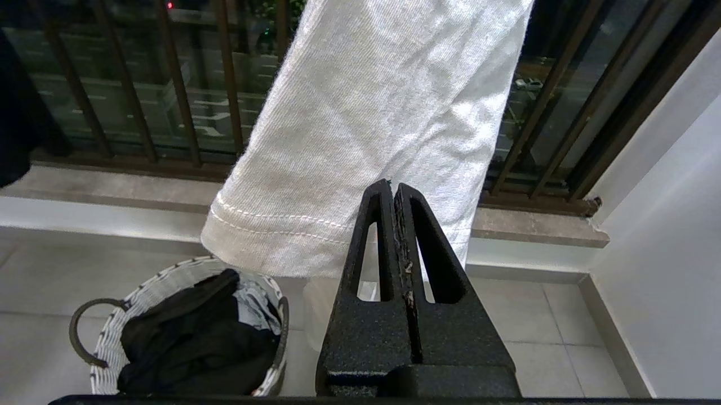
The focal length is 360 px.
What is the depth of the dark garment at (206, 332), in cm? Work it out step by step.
Real span ≈ 29.6 cm
Endpoints: (123, 332), (270, 332)
Apparent span = 270 - 123 = 147 px
Depth = focal length × real span / apparent span = 360 × 29.6 / 147 = 72.5 cm
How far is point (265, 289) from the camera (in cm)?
83.7
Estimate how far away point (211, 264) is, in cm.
85.0
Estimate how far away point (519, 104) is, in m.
0.947
